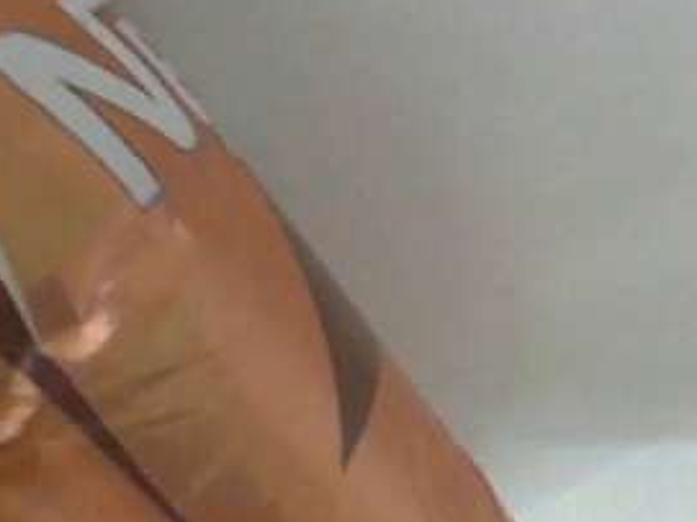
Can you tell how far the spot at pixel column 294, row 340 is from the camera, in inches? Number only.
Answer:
2.6
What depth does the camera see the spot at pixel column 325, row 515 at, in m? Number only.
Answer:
0.064
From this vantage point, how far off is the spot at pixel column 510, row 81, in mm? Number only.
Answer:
95
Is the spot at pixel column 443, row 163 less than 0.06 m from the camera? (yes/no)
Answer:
No.
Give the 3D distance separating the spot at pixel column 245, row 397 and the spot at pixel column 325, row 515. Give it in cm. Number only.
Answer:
0.9
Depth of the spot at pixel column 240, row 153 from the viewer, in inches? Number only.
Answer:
3.8
